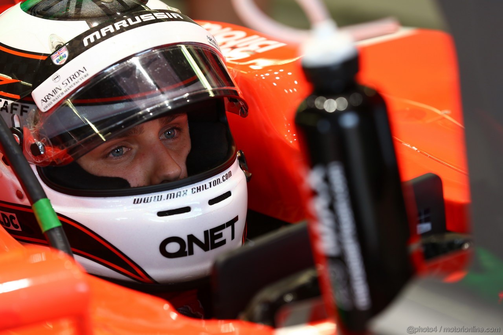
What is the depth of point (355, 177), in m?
1.475
